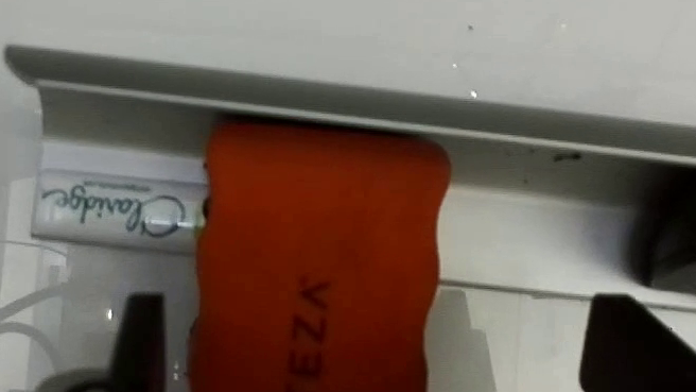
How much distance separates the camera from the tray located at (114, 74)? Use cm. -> The distance between the lens and the tray located at (114, 74) is 14.7 cm.
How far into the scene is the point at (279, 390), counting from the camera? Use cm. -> From where the picture was taken, the point at (279, 390) is about 16.2 cm away.
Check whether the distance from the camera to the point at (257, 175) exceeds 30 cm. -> No.
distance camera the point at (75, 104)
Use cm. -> The camera sees the point at (75, 104) at a depth of 17.7 cm.
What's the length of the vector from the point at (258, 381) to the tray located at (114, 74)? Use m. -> The distance of the point at (258, 381) from the tray located at (114, 74) is about 0.069 m.
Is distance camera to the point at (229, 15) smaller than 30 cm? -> Yes.
